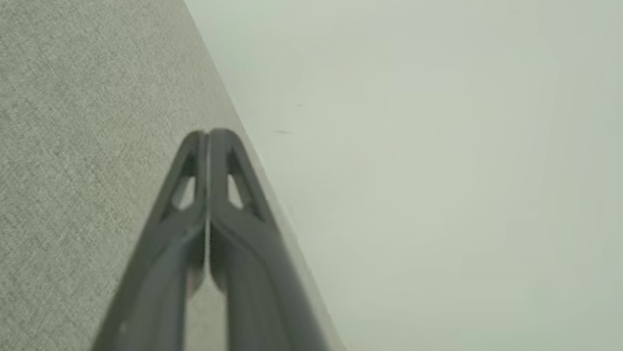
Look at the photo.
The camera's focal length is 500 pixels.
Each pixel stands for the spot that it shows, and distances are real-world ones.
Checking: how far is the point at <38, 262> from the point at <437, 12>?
21.1 in.
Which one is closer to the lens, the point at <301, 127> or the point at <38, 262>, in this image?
The point at <38, 262>.
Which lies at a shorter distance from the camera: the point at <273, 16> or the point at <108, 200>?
The point at <108, 200>.
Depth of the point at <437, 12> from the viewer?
23.7 in.
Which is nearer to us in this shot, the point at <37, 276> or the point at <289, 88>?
The point at <37, 276>.
